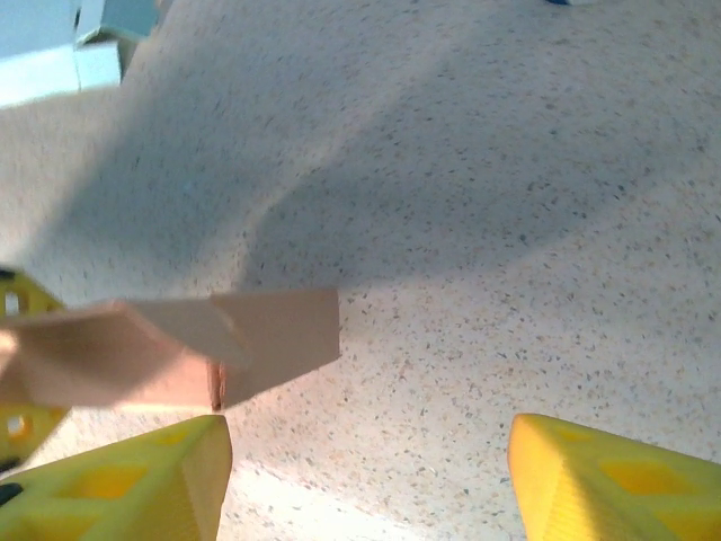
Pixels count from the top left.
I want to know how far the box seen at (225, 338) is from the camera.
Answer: 0.145 m
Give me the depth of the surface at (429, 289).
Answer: 0.267 m
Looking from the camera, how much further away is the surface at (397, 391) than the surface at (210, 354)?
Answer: 0.127 m
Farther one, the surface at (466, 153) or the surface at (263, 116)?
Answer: The surface at (263, 116)
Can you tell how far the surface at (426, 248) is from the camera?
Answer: 0.273 m
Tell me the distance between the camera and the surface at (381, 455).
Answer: 0.256 m
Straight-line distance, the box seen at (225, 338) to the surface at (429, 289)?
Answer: 0.150 m
